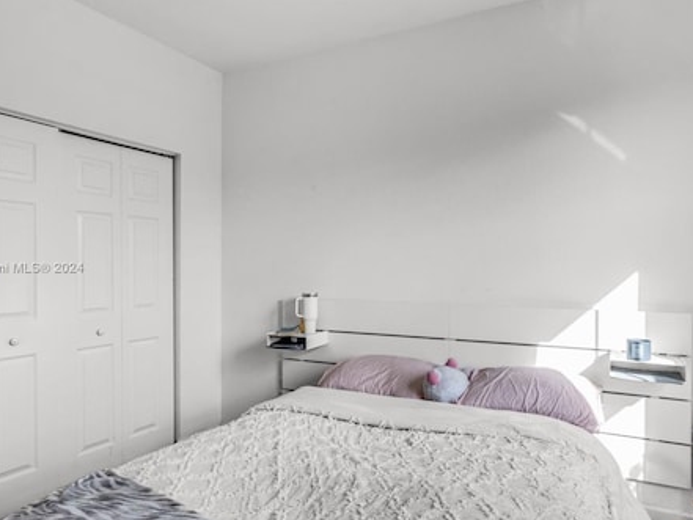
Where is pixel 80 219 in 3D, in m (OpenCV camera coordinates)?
(-1.49, -0.23, 3.07)

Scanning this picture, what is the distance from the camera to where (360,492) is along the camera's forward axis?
1595mm

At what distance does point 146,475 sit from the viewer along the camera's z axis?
70.5 inches

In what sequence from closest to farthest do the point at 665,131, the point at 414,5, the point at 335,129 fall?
the point at 665,131 < the point at 414,5 < the point at 335,129

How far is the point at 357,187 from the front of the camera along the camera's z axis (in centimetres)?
334

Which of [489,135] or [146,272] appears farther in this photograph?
[146,272]

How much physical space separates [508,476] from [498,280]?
139cm

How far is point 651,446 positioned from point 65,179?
334 centimetres

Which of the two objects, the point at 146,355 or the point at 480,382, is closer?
the point at 480,382

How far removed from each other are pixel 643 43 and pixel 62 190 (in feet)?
10.3

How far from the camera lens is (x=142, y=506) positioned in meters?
1.54

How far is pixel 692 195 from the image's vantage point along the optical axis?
240 centimetres

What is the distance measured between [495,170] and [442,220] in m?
0.42

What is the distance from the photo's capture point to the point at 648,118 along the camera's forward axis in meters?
2.50

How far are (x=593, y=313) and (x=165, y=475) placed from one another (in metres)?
2.05

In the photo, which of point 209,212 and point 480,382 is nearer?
point 480,382

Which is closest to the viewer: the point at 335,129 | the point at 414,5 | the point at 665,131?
the point at 665,131

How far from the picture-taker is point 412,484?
1617mm

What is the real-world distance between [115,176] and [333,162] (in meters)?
1.33

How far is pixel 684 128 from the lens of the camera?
2421 mm

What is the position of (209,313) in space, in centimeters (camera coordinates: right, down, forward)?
(-97, 39, 384)

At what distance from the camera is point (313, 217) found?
3.50m

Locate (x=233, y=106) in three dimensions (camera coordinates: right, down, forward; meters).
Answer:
(-0.81, -1.11, 3.89)
